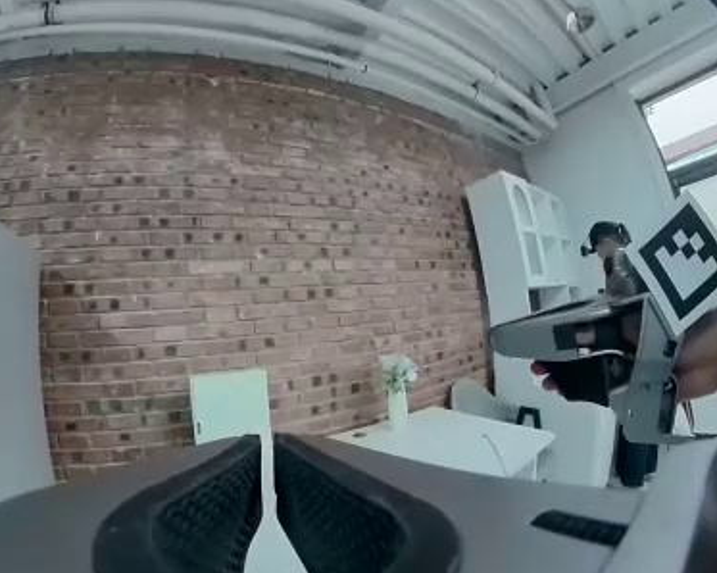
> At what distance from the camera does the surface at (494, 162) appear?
228.5 centimetres.
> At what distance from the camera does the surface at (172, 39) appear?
90.8 centimetres.
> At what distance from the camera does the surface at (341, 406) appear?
115.7 centimetres.
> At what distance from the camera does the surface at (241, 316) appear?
97.6 centimetres.
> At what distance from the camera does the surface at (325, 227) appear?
124.8 centimetres.
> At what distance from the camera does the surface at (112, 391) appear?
67.2 centimetres.
